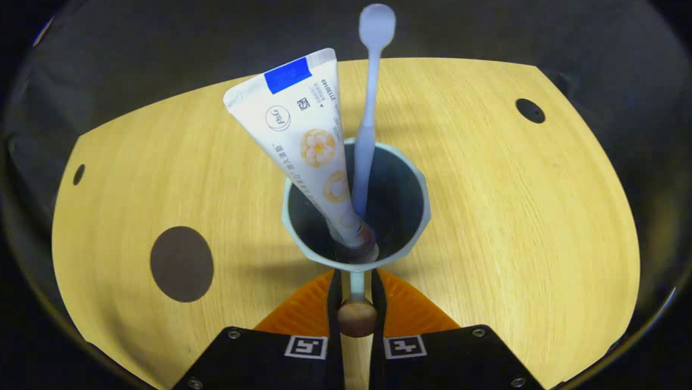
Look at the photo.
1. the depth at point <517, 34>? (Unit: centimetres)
24.5 cm
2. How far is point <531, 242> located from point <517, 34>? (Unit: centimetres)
36.3 cm
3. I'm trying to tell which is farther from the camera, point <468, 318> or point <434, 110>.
point <434, 110>
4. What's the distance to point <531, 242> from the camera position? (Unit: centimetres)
20.1 cm
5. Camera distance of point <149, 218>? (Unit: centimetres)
22.1 cm
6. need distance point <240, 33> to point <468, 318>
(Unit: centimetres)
44.7 cm
